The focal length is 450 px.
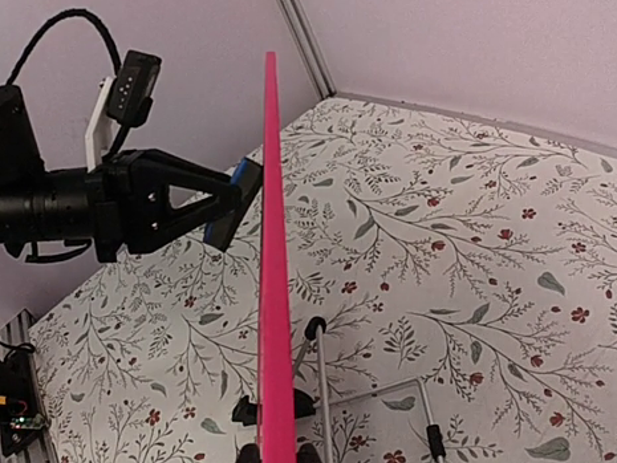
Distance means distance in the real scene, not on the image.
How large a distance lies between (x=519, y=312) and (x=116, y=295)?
0.53 m

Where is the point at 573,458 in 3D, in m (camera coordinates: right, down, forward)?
(0.194, 0.162, 0.261)

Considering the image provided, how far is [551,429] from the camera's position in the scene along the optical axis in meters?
0.28

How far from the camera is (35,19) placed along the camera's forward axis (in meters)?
0.55

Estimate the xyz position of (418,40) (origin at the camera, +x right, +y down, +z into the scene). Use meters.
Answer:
(0.173, -0.292, 0.642)

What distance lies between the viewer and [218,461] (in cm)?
36.5

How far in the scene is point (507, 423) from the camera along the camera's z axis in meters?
0.30

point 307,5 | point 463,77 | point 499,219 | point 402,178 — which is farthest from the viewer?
point 307,5

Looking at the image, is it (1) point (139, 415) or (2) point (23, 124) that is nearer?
(2) point (23, 124)

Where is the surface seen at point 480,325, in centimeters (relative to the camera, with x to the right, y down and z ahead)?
(15.4, 8.3, 37.8)

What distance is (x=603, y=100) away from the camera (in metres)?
0.46

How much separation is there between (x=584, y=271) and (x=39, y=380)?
67.9 centimetres

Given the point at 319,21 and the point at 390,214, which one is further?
the point at 319,21

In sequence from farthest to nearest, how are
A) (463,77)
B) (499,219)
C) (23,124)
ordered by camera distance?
1. (463,77)
2. (499,219)
3. (23,124)

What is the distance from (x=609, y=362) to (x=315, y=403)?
254 millimetres

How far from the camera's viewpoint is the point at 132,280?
24.87 inches

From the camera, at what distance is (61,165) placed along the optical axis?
652 mm

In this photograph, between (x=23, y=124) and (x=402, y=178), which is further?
(x=402, y=178)

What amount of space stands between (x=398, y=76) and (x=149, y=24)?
429 mm

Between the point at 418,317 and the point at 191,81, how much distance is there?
1.868ft

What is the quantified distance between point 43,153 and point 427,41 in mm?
625

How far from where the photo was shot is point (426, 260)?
462 millimetres

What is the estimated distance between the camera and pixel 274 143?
173 mm
